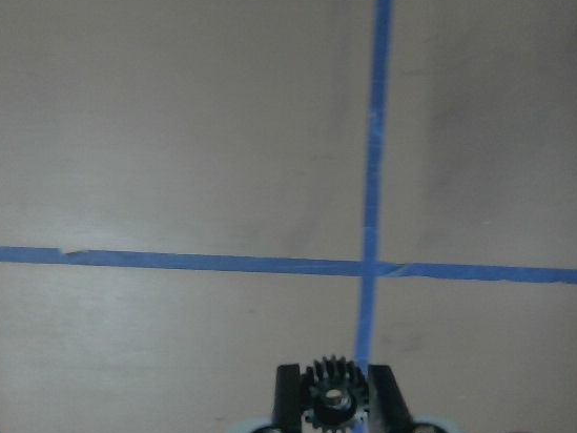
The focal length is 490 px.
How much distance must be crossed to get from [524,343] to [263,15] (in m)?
0.263

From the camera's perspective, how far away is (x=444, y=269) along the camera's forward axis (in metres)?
0.308

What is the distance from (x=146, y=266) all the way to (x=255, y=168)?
0.092m

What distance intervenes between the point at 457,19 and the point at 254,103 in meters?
0.125

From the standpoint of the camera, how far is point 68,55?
28.0 centimetres

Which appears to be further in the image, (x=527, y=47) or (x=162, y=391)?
(x=162, y=391)

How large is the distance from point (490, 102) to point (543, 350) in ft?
0.549

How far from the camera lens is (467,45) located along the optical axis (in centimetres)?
28.0

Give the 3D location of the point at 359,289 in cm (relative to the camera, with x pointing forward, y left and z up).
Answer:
(31.0, -4.5, -4.7)

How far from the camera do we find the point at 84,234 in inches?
11.86

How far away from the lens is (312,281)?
30.8 cm

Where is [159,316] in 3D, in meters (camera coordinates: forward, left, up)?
(0.313, 0.082, -0.064)

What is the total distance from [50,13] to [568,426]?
0.420 meters

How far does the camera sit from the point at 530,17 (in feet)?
0.909

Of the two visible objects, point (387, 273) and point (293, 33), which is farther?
point (387, 273)

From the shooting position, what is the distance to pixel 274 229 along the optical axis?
0.989ft

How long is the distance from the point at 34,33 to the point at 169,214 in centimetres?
12.6

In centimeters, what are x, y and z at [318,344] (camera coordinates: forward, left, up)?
(31.7, -2.0, -8.3)

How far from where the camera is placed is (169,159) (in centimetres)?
29.2

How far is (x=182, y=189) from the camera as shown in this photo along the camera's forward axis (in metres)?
0.296

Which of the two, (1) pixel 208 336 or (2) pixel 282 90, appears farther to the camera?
(1) pixel 208 336
